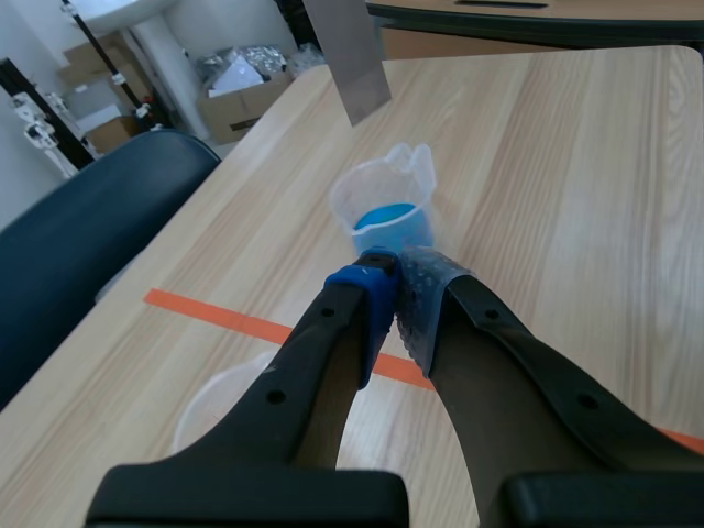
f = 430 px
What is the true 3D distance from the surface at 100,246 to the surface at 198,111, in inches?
Approximately 74.6 inches.
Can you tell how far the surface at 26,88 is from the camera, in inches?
Its depth is about 58.4 inches.
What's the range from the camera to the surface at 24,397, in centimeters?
45.4 centimeters from the camera.
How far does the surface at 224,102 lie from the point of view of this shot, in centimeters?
213.3 centimeters or so.
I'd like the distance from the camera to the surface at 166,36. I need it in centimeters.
206.6 centimeters, roughly.
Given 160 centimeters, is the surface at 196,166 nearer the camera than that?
yes
